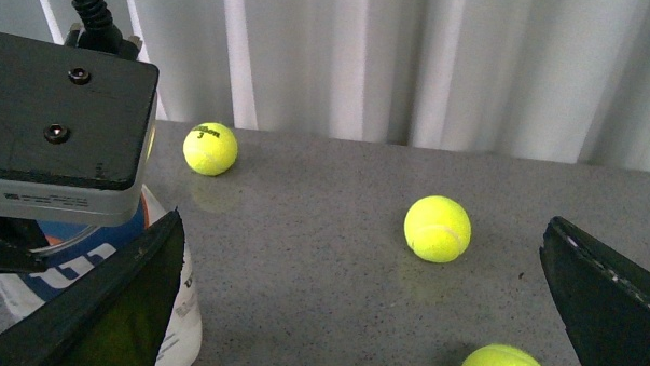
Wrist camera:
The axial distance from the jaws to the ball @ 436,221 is 0.248 meters.
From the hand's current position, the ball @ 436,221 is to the right.
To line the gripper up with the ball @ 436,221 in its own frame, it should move 0.106 meters right and 0.224 meters down.
